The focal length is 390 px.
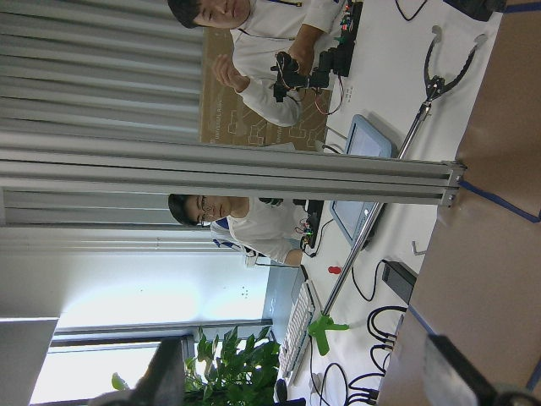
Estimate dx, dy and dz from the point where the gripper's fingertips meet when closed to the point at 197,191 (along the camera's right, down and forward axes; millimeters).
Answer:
(-104, -72, 327)

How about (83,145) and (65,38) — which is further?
(65,38)

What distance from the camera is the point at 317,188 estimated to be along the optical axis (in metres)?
0.528

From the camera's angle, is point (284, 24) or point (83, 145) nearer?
point (83, 145)

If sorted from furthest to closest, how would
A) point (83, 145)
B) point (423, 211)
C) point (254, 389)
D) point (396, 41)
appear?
point (254, 389) > point (396, 41) > point (423, 211) > point (83, 145)

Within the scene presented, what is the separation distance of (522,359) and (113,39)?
10.628 ft

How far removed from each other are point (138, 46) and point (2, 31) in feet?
3.056

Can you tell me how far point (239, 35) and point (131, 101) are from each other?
193.4cm

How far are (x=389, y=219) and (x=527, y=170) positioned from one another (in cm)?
42.6

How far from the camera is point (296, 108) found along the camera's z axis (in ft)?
4.731

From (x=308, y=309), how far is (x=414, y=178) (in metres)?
0.809

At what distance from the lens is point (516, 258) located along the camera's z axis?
1.617ft

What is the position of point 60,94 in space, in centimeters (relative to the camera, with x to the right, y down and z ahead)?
(-162.2, -83.3, 300.2)

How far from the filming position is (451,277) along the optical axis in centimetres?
59.8

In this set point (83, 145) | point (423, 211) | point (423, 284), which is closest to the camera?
point (83, 145)

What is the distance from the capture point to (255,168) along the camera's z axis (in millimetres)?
494

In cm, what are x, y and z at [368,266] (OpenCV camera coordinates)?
(23.8, 15.6, 97.7)

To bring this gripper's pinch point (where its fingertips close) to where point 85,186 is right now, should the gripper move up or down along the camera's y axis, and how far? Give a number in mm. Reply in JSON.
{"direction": "up", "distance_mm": 77}

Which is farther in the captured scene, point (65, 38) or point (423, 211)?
point (65, 38)

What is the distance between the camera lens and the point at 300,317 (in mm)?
1326

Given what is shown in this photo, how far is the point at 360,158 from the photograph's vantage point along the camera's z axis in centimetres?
53.4

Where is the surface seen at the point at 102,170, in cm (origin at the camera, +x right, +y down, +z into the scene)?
(-19.3, -3.7, 44.8)

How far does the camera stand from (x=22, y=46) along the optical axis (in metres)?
2.855

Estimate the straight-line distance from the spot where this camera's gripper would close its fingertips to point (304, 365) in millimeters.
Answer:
1289

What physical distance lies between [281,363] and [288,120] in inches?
36.93

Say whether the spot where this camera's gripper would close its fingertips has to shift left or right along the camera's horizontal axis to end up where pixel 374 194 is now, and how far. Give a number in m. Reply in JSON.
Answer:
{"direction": "right", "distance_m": 0.132}

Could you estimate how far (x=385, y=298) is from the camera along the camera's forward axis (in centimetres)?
89.9
